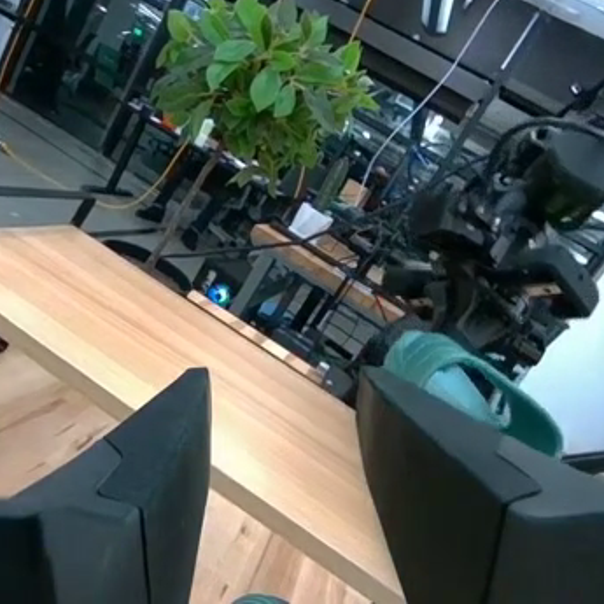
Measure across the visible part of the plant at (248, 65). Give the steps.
Physical size: about 16.3 cm
Edges: (201, 16), (319, 140)
Size in pixels = sqrt((319 - 201)^2 + (140 - 16)^2) = 171 px
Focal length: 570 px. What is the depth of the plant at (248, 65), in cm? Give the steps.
Distance from the camera = focal length * physical size / size in pixels = 570 * 16.3 / 171 = 54.3 cm
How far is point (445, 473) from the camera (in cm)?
7.1
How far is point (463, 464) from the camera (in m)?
0.07
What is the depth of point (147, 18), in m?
4.51
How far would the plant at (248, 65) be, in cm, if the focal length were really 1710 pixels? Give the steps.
Distance from the camera = focal length * physical size / size in pixels = 1710 * 16.3 / 171 = 163.0 cm
